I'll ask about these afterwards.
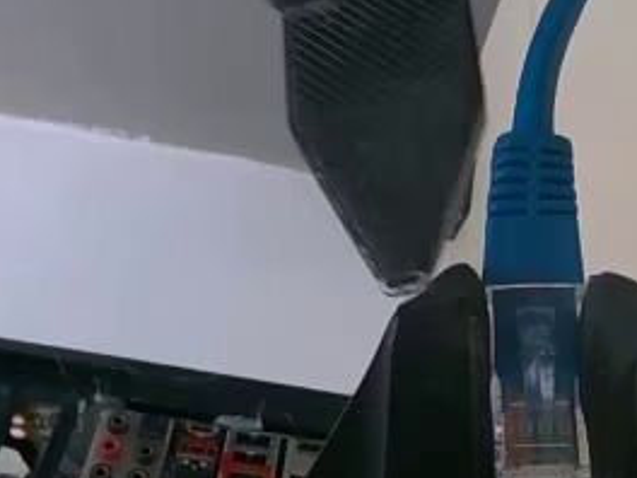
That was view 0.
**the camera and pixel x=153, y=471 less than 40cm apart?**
yes

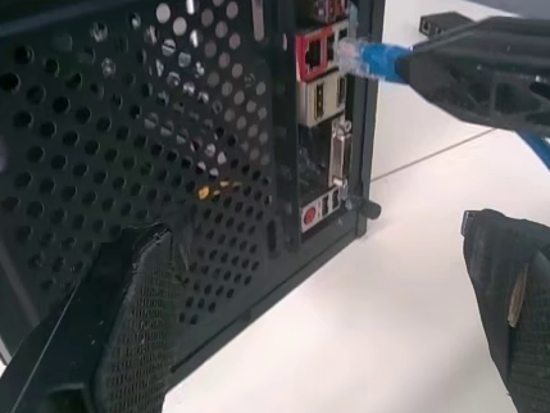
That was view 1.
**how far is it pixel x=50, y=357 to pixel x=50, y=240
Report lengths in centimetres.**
9.8cm

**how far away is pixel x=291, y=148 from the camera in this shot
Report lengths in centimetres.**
21.9cm

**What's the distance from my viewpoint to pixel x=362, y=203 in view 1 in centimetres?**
28.9cm

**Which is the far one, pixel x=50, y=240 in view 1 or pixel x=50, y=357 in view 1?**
pixel x=50, y=240 in view 1

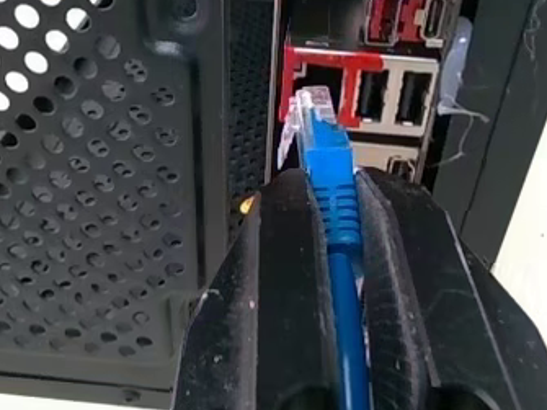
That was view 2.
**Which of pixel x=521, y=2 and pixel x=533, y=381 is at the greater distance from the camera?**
pixel x=521, y=2

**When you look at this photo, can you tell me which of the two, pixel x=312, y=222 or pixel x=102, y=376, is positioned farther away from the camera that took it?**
pixel x=102, y=376

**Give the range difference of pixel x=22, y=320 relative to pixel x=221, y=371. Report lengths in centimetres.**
12.6cm

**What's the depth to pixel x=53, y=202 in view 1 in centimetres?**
14.7cm

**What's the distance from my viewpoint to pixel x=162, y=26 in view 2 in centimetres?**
12.3cm

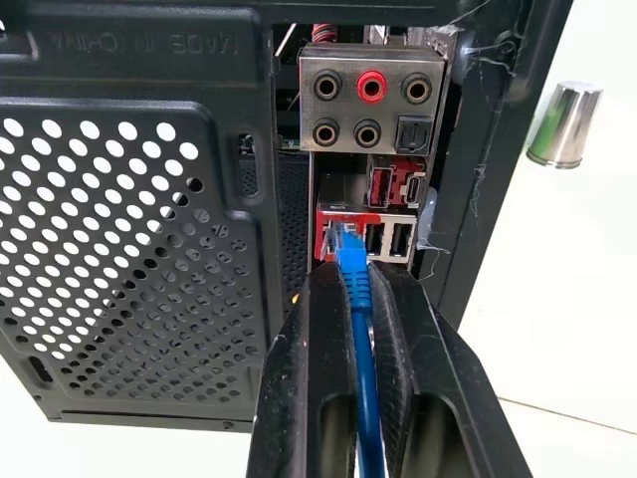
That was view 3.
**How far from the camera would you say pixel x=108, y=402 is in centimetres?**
18.7cm

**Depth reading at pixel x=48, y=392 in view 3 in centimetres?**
18.3cm

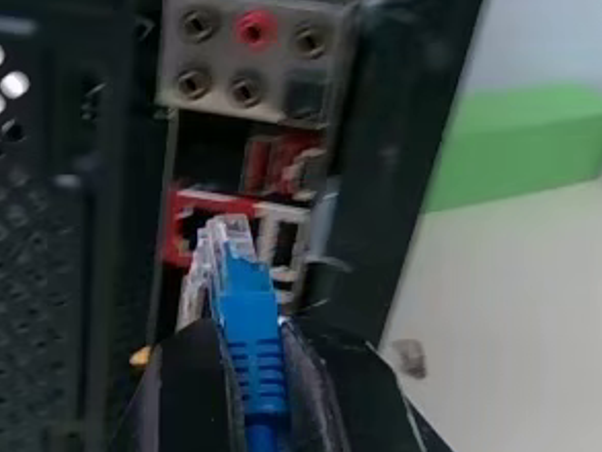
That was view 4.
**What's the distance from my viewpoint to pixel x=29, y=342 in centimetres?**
19.8cm

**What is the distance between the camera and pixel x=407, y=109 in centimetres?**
16.6cm

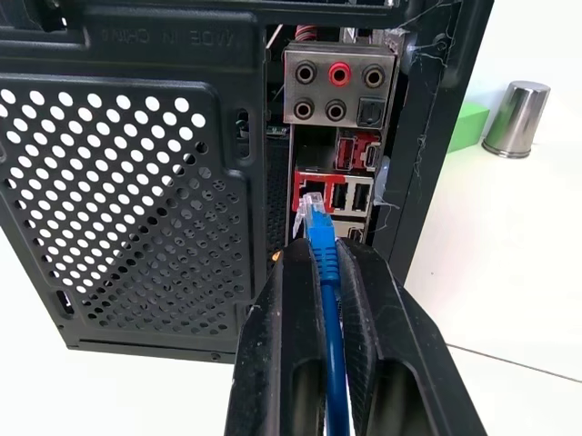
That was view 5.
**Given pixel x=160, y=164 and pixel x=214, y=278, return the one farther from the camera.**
pixel x=214, y=278

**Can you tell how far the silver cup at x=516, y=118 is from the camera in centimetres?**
43.6cm

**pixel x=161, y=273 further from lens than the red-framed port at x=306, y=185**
yes

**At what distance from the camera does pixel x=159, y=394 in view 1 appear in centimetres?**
8.5cm

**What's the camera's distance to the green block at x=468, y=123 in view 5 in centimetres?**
45.6cm

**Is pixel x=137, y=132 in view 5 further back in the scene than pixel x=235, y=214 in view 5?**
no

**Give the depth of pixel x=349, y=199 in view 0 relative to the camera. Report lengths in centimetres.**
10.4cm

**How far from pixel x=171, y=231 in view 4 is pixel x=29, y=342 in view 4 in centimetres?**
5.1cm

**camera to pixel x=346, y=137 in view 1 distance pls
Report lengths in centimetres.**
25.0cm

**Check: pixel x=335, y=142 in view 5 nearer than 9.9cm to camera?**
no

